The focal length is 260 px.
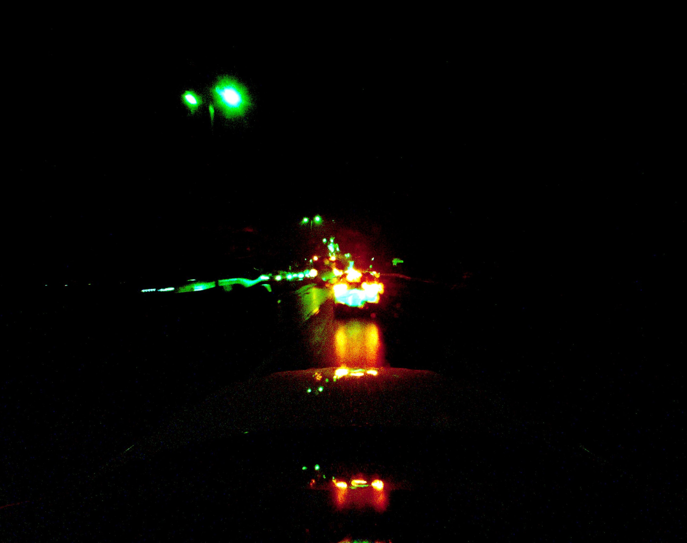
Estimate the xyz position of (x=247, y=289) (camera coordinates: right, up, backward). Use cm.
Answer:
(-616, -116, -1572)

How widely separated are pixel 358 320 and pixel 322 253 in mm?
35656

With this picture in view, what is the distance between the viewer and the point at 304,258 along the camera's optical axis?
42.6 metres

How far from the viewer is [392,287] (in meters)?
39.8

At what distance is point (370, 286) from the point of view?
9.21 meters

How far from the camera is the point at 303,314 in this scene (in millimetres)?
9022

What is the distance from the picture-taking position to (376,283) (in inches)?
387

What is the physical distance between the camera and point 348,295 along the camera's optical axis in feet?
30.0

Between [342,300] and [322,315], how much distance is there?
2.82 ft

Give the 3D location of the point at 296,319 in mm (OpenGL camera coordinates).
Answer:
(-1641, -1545, -8142)

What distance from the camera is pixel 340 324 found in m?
7.36

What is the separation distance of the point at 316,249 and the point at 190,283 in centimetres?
2397

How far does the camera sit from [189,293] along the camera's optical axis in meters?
10.1

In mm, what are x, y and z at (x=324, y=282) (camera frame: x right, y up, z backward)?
(-2539, -1296, -27620)

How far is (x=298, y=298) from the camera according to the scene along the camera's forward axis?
14.6 metres
